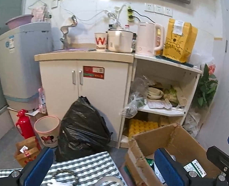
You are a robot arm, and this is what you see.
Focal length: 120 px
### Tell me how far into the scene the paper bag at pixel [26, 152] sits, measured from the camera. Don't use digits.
five hundred ninety-two millimetres

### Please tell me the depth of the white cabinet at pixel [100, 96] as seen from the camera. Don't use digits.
eight hundred fifty-three millimetres

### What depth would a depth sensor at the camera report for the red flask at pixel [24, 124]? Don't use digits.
eight hundred twelve millimetres

